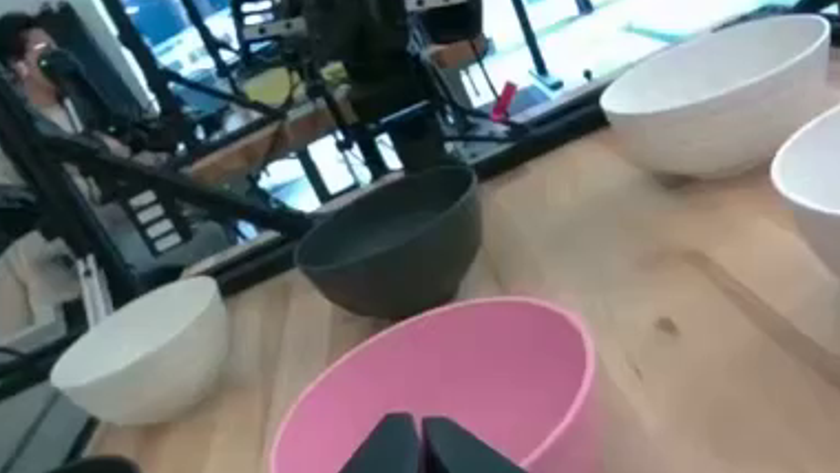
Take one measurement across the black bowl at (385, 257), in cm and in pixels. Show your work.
True size: about 12.3 cm
Opposite edges: (314, 283), (480, 217)
Apparent size = sqrt((480 - 314)^2 + (283 - 217)^2) = 179 px
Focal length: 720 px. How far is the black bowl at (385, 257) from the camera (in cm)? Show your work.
Depth = focal length * true size / apparent size = 720 * 12.3 / 179 = 49.5 cm
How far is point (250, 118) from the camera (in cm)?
195.1
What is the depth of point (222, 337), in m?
0.572
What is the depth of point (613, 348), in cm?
40.2
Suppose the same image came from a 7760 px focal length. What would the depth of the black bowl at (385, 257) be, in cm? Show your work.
Depth = focal length * true size / apparent size = 7760 * 12.3 / 179 = 533.2 cm
